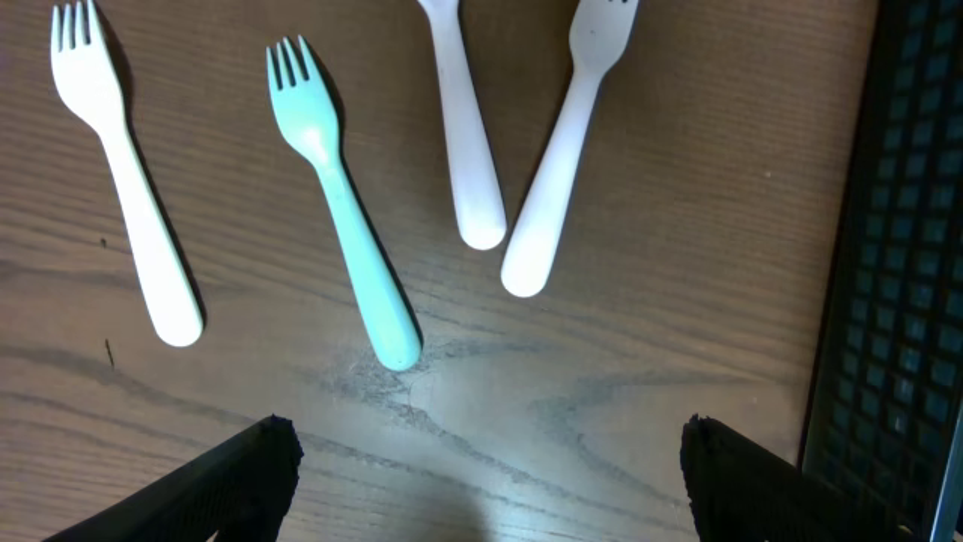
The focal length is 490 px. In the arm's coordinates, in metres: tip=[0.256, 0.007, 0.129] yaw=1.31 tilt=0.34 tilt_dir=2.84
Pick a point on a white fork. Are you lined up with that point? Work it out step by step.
White fork: pixel (85, 77)
Going straight down, the gripper lands at: (479, 306)
Offset right in the image: about -0.173 m
Offset up in the image: about 0.103 m
Image right, in the arm's axes = (cos(yaw), sin(yaw)) = (cos(1.31), sin(1.31)) = (0.258, 0.966)
Image up, in the arm's axes = (-sin(yaw), cos(yaw)) = (-0.966, 0.258)
Move = offset right * image right + offset up * image up = -0.173 * (0.258, 0.966) + 0.103 * (-0.966, 0.258) = (-0.144, -0.141) m
Target = tip + move = (0.256, 0.007) + (-0.144, -0.141) = (0.112, -0.134) m
Length of the move = sqrt((-0.144)^2 + (-0.141)^2) = 0.202 m
Lined up (within 0.02 m)? 0.202 >= 0.02, so no
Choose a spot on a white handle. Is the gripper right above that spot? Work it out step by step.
White handle: pixel (533, 246)
Going straight down, the gripper lands at: (479, 306)
Offset right in the image: about 0.025 m
Offset up in the image: about 0.030 m
Image right, in the arm's axes = (cos(yaw), sin(yaw)) = (cos(1.31), sin(1.31)) = (0.258, 0.966)
Image up, in the arm's axes = (-sin(yaw), cos(yaw)) = (-0.966, 0.258)
Move = offset right * image right + offset up * image up = 0.025 * (0.258, 0.966) + 0.030 * (-0.966, 0.258) = (-0.023, 0.032) m
Target = tip + move = (0.256, 0.007) + (-0.023, 0.032) = (0.233, 0.039) m
Length of the move = sqrt((-0.023)^2 + 0.032^2) = 0.039 m
Lined up (within 0.02 m)? 0.039 >= 0.02, so no
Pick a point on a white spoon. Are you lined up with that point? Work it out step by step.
White spoon: pixel (599, 32)
Going straight down, the gripper lands at: (479, 306)
Offset right in the image: about 0.052 m
Offset up in the image: about 0.125 m
Image right, in the arm's axes = (cos(yaw), sin(yaw)) = (cos(1.31), sin(1.31)) = (0.258, 0.966)
Image up, in the arm's axes = (-sin(yaw), cos(yaw)) = (-0.966, 0.258)
Move = offset right * image right + offset up * image up = 0.052 * (0.258, 0.966) + 0.125 * (-0.966, 0.258) = (-0.107, 0.082) m
Target = tip + move = (0.256, 0.007) + (-0.107, 0.082) = (0.149, 0.089) m
Length of the move = sqrt((-0.107)^2 + 0.082^2) = 0.135 m
Lined up (within 0.02 m)? 0.135 >= 0.02, so no
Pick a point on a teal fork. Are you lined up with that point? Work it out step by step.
Teal fork: pixel (306, 115)
Going straight down, the gripper lands at: (479, 306)
Offset right in the image: about -0.076 m
Offset up in the image: about 0.087 m
Image right, in the arm's axes = (cos(yaw), sin(yaw)) = (cos(1.31), sin(1.31)) = (0.258, 0.966)
Image up, in the arm's axes = (-sin(yaw), cos(yaw)) = (-0.966, 0.258)
Move = offset right * image right + offset up * image up = -0.076 * (0.258, 0.966) + 0.087 * (-0.966, 0.258) = (-0.104, -0.051) m
Target = tip + move = (0.256, 0.007) + (-0.104, -0.051) = (0.152, -0.044) m
Length of the move = sqrt((-0.104)^2 + (-0.051)^2) = 0.116 m
Lined up (within 0.02 m)? 0.116 >= 0.02, so no
